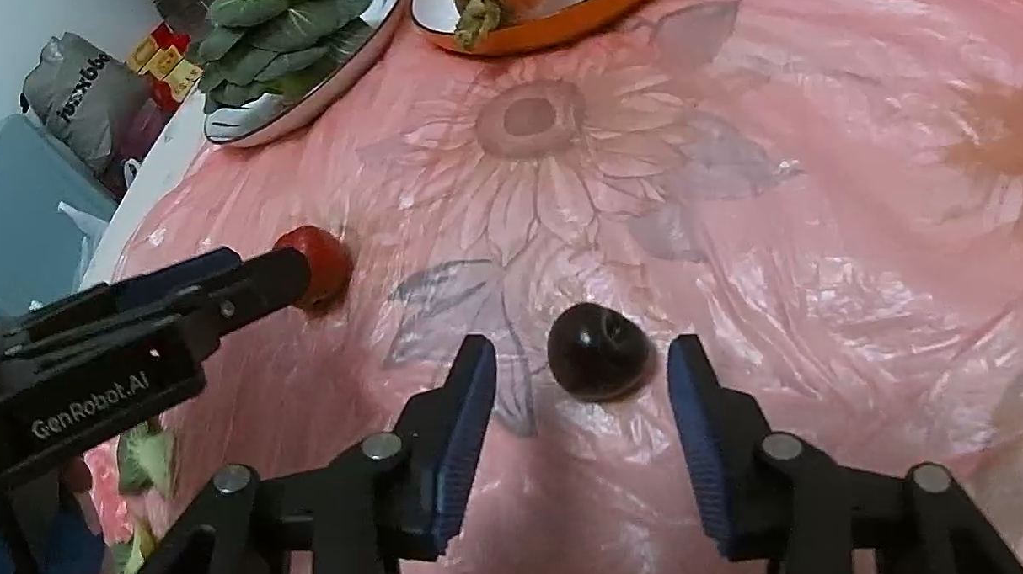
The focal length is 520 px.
Sharing only one half of the picture, left or right, which half would mostly show the pink plastic bag located at 855,151?
right
If the pink plastic bag located at 855,151 swapped spots with whatever lies at the centre of the frame, would the pink plastic bag located at 855,151 head left or right?
left
